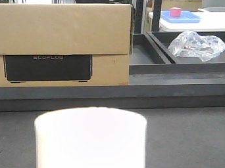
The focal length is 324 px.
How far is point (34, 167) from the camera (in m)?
0.694
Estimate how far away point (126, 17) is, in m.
0.866
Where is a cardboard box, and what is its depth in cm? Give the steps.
Location: (41, 42)
Edge pixels: (43, 4), (43, 85)
Size in the image = 85 - 4 = 81 px
True size ~ 21.8 cm
Distance = focal length * true size / size in the image = 324 * 21.8 / 81 = 87.2 cm
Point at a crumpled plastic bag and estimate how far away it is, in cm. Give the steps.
Location: (198, 42)
Edge pixels: (171, 42), (223, 51)
Size in the image = sqrt((223 - 171)**2 + (51 - 42)**2) = 53 px
True size ~ 22.2 cm
Distance = focal length * true size / size in the image = 324 * 22.2 / 53 = 135.7 cm
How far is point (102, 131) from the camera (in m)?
0.095
